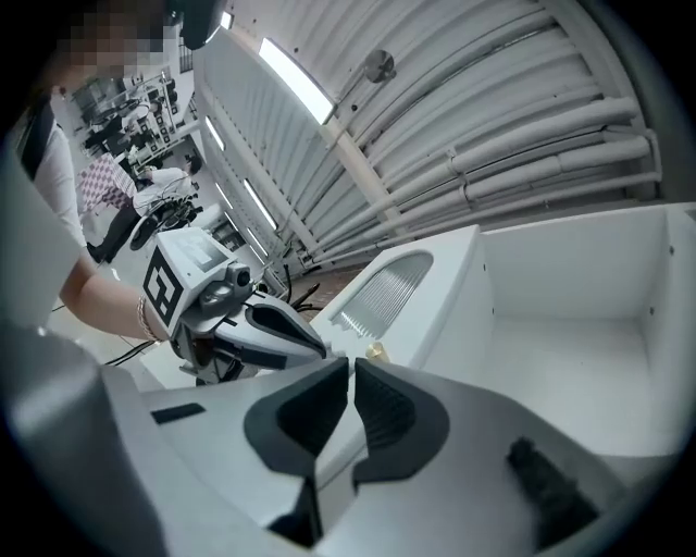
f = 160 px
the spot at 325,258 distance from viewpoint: 95 in.
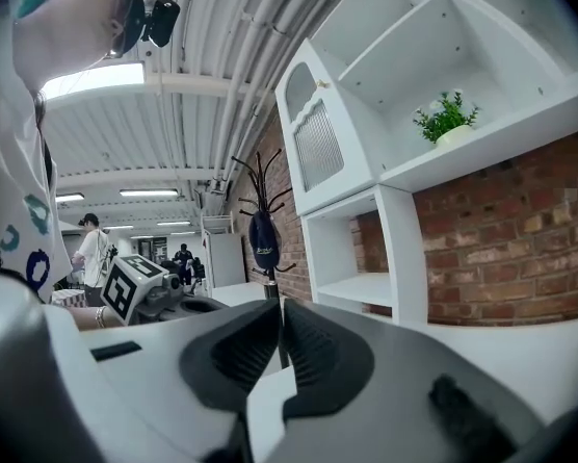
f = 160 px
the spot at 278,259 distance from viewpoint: 32 in.
